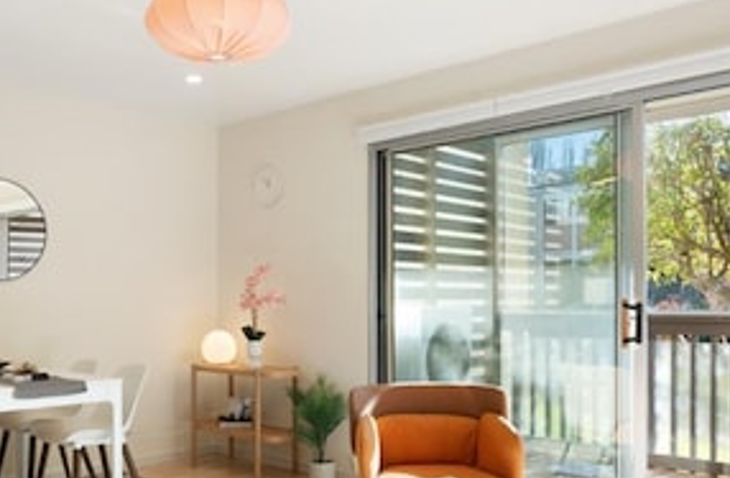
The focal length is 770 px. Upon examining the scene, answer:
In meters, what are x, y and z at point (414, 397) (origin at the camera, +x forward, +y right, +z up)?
(3.39, 0.21, -0.71)

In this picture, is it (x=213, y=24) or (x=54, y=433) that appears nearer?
(x=213, y=24)

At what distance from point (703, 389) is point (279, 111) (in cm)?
332

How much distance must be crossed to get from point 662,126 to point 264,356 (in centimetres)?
310

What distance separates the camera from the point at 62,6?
3.31 meters

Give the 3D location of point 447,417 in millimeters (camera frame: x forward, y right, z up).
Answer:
(3335, 356, -790)

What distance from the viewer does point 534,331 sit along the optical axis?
4.02 m

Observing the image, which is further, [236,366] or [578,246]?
[236,366]

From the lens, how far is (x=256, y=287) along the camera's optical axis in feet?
16.6

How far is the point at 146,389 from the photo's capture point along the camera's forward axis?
496 cm

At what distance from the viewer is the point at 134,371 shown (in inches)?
155

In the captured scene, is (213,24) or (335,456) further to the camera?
(335,456)

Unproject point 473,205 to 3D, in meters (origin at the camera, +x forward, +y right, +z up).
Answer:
(4.33, 0.58, 0.16)

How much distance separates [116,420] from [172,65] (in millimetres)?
1917

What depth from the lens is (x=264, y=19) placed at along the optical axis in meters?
2.55

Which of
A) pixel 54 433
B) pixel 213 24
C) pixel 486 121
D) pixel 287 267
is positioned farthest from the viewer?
pixel 287 267

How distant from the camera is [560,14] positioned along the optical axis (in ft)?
12.0

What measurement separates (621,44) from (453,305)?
1.53 metres

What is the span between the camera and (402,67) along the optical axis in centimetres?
437

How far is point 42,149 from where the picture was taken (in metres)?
4.55

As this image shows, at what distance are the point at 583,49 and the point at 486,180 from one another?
79cm

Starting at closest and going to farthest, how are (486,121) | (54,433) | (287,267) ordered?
(54,433) < (486,121) < (287,267)

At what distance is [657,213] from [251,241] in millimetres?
2789
